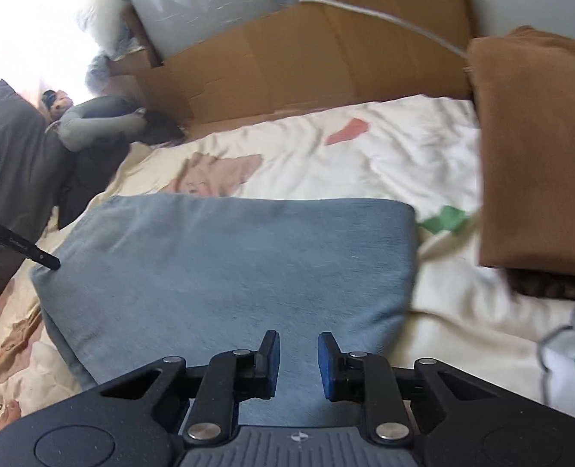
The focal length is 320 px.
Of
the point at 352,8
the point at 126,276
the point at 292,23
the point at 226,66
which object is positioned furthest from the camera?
the point at 226,66

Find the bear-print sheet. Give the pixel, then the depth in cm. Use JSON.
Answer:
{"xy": [391, 174], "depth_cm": 33.8}

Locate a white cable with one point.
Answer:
[391,18]

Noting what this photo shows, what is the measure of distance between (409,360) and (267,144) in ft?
1.365

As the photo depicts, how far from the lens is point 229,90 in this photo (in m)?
0.716

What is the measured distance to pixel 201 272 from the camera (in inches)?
12.05

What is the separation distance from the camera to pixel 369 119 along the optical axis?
449 mm

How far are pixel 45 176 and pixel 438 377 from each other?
979 mm

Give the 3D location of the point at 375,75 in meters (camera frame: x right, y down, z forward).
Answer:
(0.147, -0.277, 0.490)

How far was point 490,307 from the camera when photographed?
183mm

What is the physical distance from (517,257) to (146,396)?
0.217m

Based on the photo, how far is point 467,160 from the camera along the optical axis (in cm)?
30.6

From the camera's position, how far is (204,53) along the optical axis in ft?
2.188

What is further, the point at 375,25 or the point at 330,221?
the point at 375,25

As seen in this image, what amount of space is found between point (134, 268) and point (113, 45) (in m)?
0.754

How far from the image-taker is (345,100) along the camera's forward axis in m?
0.565

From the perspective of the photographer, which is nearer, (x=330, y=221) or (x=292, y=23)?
(x=330, y=221)

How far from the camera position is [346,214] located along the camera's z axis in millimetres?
273

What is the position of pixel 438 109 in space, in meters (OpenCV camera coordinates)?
(0.205, -0.177, 0.384)
